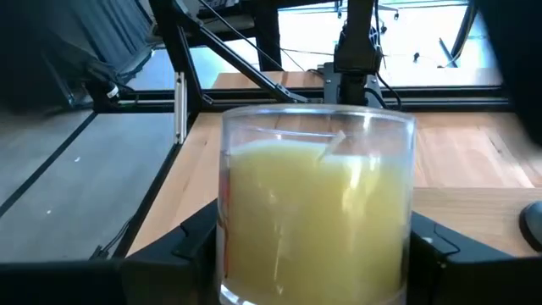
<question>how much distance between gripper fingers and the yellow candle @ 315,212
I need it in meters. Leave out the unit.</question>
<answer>0.053</answer>
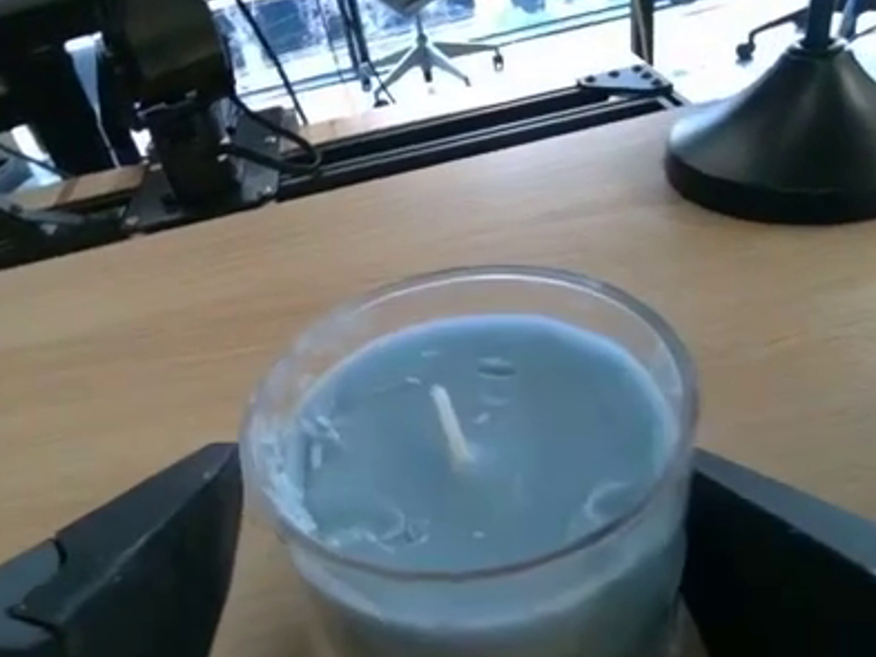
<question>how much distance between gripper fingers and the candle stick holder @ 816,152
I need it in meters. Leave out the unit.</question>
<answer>0.394</answer>
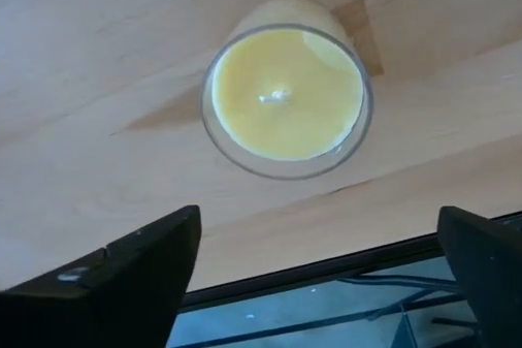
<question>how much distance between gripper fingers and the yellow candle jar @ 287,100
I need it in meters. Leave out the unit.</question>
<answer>0.041</answer>
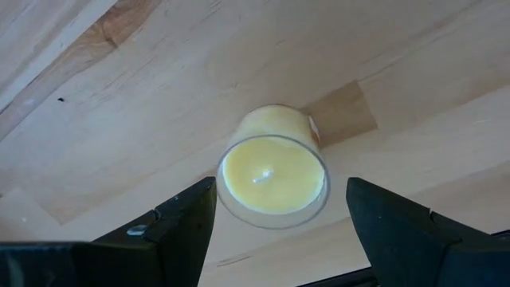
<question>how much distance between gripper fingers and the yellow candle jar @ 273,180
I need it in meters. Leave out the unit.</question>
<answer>0.013</answer>
